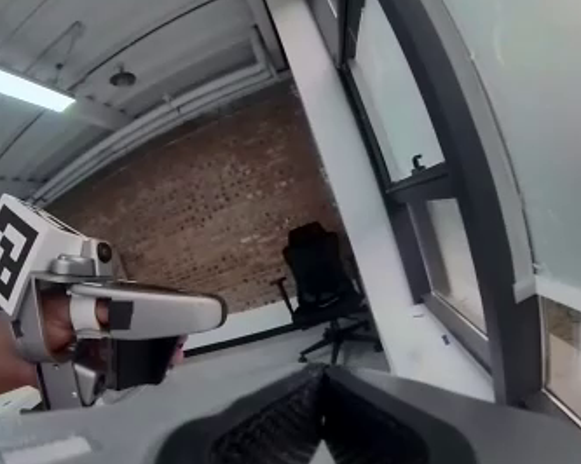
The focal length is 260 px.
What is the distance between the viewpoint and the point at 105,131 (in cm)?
286.3

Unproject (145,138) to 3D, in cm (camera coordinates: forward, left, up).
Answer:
(274.4, 163.5, 103.6)

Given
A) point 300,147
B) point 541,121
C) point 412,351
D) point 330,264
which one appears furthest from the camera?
point 300,147

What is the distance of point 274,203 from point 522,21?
248.1 centimetres

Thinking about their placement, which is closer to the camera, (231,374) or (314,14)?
(314,14)

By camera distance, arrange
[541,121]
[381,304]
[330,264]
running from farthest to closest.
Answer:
[330,264] → [381,304] → [541,121]

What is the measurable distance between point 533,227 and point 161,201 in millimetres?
3185

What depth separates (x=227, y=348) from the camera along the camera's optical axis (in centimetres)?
283.1

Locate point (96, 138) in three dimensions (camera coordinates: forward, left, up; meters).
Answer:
(2.920, 2.464, 1.165)

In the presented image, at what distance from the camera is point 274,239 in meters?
2.717

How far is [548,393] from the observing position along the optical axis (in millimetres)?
441

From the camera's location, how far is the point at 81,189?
3078mm

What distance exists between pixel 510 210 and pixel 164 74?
3.013m

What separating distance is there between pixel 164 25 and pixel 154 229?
2072 millimetres

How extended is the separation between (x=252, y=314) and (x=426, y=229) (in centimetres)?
209.1

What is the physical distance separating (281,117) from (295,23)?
3.925ft

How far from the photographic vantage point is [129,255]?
3.008m

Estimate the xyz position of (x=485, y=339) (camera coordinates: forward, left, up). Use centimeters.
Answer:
(75.7, -69.1, -38.9)

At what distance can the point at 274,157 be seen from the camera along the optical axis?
104.91 inches

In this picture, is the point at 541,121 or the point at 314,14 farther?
the point at 314,14

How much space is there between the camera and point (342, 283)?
6.982 ft

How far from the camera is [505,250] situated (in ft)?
1.558

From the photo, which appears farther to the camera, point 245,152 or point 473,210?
point 245,152
